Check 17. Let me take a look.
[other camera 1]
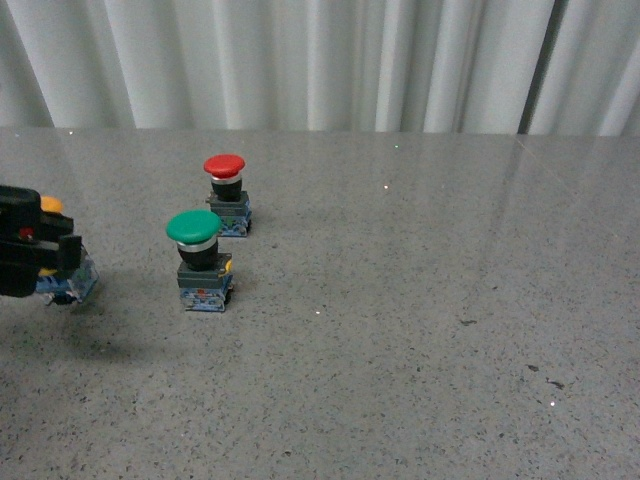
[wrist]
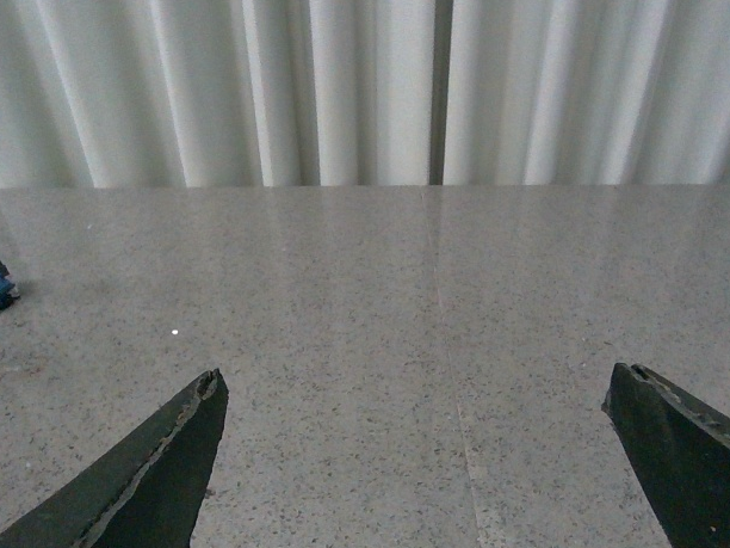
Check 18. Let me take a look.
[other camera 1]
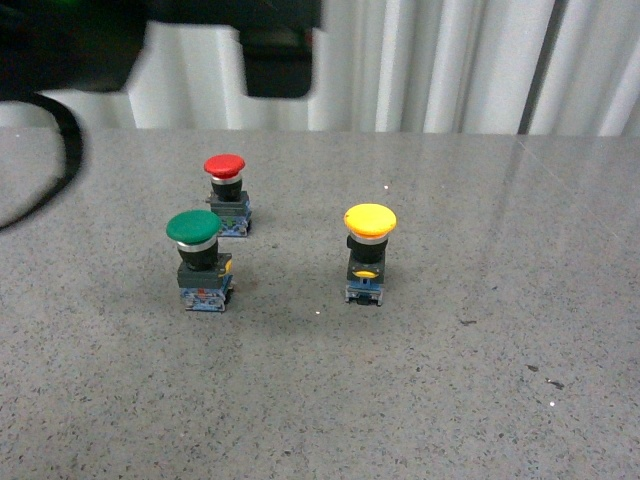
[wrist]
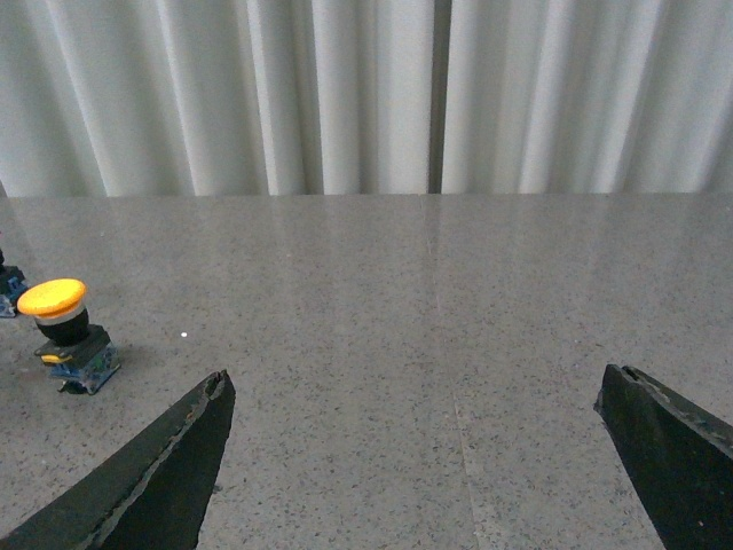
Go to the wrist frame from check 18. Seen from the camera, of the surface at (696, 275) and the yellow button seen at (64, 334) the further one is the surface at (696, 275).
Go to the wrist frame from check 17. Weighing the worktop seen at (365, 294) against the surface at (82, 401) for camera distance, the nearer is the surface at (82, 401).
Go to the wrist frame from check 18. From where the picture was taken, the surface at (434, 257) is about 50 centimeters away.
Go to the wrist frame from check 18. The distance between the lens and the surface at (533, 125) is 63 centimeters.
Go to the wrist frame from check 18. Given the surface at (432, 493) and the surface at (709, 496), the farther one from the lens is the surface at (432, 493).
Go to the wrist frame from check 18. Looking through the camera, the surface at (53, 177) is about 71 centimeters away.
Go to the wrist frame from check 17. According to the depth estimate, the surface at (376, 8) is 60 centimeters from the camera.
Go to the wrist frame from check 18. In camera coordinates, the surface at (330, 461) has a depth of 27 centimeters.
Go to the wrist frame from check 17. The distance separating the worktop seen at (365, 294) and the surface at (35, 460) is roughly 26 centimeters.
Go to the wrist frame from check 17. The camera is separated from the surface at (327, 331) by 38 centimeters.
